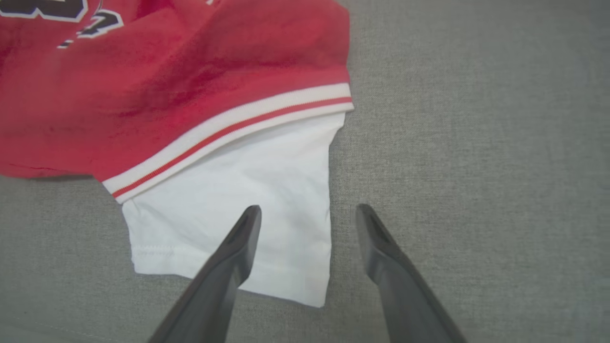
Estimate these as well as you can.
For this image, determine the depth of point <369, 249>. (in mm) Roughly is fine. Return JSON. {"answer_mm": 84}
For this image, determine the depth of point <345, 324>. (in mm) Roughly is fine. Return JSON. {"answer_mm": 108}
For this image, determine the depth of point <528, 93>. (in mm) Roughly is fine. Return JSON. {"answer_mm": 113}
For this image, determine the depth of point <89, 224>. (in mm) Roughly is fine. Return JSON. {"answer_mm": 147}
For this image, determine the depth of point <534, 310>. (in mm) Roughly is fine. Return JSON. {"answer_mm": 95}
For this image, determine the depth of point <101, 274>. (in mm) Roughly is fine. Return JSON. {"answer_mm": 138}
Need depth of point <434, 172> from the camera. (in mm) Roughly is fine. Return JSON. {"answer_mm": 113}
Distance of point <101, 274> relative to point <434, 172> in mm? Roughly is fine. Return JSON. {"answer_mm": 197}
